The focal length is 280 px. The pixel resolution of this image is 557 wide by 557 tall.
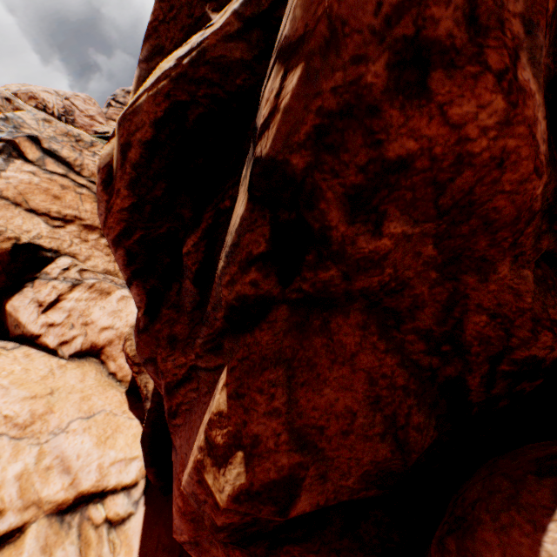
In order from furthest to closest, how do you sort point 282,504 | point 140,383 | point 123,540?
1. point 140,383
2. point 123,540
3. point 282,504

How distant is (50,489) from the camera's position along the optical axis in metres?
8.37

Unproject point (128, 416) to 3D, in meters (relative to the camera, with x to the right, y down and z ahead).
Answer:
(-5.83, 5.36, 10.81)

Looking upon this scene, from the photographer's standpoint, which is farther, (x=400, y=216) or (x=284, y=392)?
(x=284, y=392)

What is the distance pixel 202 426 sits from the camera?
377 cm

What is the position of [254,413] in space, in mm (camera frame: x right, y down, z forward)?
(-262, 1481, 3047)

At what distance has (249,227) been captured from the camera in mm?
2846

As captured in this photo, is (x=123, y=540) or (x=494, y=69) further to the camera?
(x=123, y=540)

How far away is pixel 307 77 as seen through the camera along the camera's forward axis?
2146mm

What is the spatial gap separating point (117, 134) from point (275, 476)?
549cm

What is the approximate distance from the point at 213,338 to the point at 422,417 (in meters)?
2.88

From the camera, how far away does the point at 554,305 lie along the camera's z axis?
3.56 metres

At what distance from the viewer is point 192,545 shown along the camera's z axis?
14.6 ft

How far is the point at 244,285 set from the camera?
2.99 m

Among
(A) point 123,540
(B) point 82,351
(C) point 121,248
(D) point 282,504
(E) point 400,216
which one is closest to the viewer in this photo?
(E) point 400,216

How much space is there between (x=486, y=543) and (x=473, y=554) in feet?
0.70

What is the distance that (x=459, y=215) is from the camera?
2750 millimetres

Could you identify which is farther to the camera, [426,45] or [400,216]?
[400,216]

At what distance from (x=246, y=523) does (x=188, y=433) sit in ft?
6.43

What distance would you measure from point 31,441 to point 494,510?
1278 centimetres

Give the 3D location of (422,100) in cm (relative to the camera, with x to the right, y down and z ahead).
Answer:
(114, -141, 221)

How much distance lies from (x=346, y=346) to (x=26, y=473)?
11298mm

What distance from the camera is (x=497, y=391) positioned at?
3.59 metres
